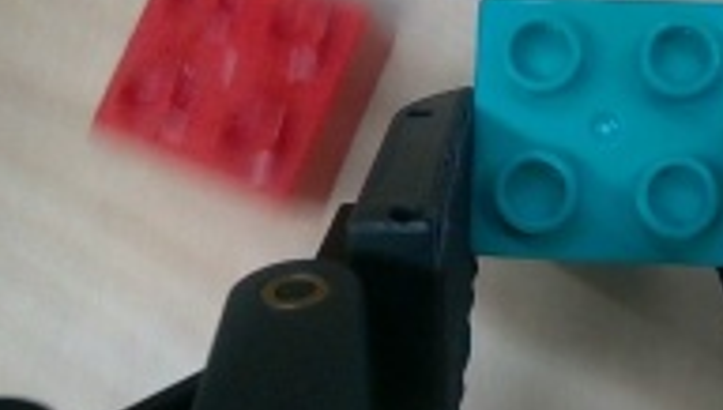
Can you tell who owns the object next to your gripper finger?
No, I can't tell who owns it from the picture.

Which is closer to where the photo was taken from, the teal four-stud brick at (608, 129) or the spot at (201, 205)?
The teal four-stud brick at (608, 129).

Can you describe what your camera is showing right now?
A black gripper finger is against a teal four-stud toy brick, with a blurry red brick nearby on a pale wood-look surface.

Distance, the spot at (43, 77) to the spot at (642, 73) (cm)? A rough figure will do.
Roughly 10 cm.

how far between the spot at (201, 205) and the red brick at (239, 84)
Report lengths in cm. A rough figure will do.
About 3 cm.

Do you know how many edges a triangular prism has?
A triangular prism has nine edges.

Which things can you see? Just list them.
Teal brick, red brick, black gripper, pale surface.

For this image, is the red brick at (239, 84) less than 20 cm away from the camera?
yes

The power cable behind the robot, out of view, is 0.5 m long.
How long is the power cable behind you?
The power cable is 0.5 m long.

